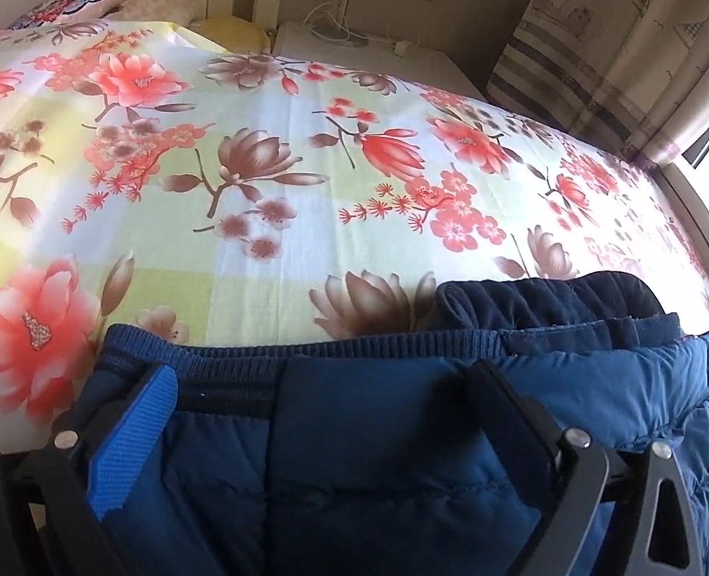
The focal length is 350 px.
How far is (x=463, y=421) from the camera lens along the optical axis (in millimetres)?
117

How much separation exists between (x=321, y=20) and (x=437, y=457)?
41.14 inches

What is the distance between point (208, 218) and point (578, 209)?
1.062 ft

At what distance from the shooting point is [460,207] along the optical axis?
0.761 ft

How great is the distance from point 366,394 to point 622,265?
0.305 meters

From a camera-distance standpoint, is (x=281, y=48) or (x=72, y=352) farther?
(x=281, y=48)

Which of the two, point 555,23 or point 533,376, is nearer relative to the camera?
point 533,376

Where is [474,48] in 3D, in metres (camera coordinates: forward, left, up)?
(0.902, -0.410, 0.760)

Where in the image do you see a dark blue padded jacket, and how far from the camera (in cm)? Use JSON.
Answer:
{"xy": [379, 462], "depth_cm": 10.8}

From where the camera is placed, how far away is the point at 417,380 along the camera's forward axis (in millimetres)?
126

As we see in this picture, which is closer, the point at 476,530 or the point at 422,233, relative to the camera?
the point at 476,530

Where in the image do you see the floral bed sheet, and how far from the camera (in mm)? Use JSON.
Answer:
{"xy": [208, 166], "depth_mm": 192}

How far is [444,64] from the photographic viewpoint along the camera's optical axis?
833mm

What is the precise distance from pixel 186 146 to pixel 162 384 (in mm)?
166

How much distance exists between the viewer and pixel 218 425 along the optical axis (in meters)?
0.107

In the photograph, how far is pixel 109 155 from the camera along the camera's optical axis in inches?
6.75

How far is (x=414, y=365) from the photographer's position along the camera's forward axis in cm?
13.1

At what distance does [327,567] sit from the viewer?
8.8 centimetres

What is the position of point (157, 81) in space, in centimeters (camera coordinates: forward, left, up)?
(22.1, 15.9, 17.1)
